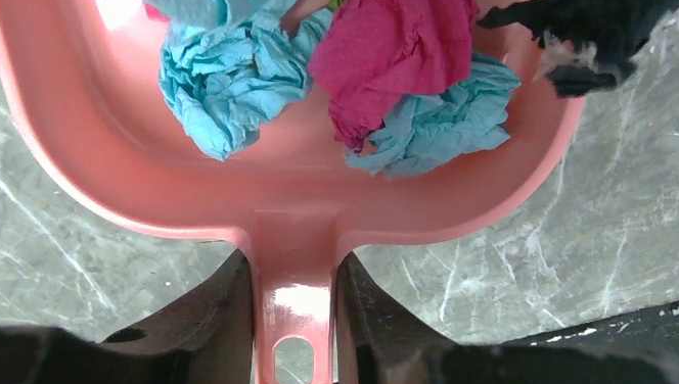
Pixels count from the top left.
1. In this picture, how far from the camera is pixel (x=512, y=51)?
12.6 cm
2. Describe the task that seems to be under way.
Collecting crumpled scraps in a dustpan
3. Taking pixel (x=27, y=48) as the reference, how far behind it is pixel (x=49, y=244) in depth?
10.7 cm
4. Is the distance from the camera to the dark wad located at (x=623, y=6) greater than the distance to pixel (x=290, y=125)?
no
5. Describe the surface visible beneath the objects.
Grey, marble-patterned surface with pale veins
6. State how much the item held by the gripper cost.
Can't tell from the photo
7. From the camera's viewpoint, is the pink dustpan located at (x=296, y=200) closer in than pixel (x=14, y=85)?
no
